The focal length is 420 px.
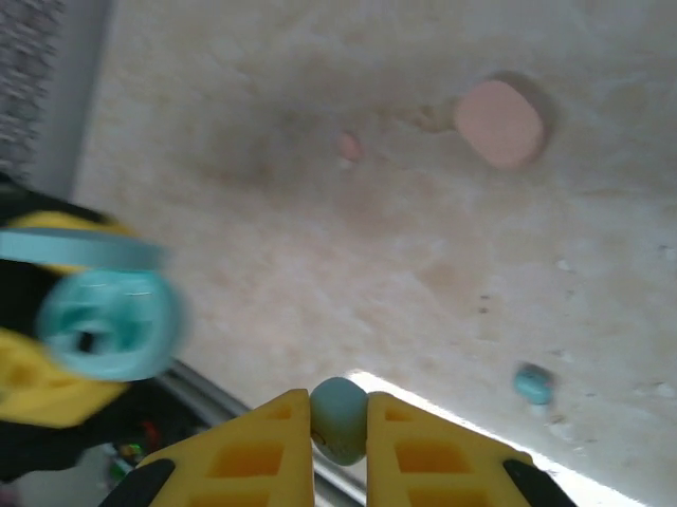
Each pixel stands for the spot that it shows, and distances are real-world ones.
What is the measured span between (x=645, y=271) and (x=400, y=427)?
22.2cm

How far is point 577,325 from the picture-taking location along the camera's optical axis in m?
0.243

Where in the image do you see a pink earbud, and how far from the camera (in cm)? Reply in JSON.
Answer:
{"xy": [347, 145], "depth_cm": 32.8}

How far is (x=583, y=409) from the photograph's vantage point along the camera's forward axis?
0.782ft

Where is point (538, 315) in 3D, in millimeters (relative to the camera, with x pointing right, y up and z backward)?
(123, -35, -255)

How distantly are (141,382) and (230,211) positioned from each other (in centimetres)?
21.6

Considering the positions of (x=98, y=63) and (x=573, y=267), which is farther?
(x=98, y=63)

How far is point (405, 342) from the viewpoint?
0.987 feet

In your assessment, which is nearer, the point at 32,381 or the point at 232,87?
the point at 32,381

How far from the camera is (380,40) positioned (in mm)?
329

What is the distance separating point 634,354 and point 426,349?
0.121 meters

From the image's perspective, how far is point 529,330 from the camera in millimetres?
257

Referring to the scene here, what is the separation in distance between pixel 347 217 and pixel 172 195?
0.764 ft

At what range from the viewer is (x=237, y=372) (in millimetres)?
390

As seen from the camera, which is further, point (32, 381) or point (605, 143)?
point (605, 143)

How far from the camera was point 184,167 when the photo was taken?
454mm

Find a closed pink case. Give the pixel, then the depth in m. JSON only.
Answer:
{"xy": [500, 123], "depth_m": 0.251}

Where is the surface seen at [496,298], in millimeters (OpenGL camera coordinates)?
(102, -26, -269)

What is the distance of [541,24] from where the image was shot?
0.265m
